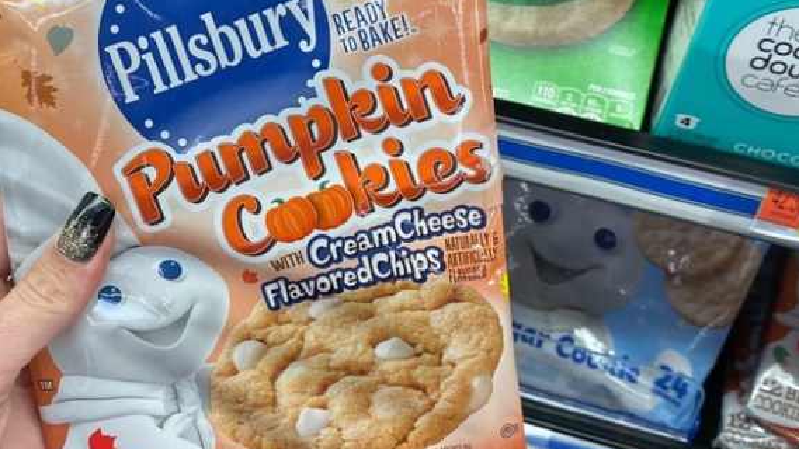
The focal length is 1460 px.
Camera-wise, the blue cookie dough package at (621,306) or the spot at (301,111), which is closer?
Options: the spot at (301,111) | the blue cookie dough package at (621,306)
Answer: the spot at (301,111)
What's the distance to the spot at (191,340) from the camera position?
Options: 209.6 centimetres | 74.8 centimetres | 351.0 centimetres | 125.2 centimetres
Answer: 74.8 centimetres
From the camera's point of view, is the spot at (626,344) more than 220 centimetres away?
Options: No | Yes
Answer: No
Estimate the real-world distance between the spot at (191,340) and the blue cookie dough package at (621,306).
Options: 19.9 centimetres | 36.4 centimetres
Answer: 36.4 centimetres
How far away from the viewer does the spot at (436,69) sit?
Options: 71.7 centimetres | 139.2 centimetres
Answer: 71.7 centimetres
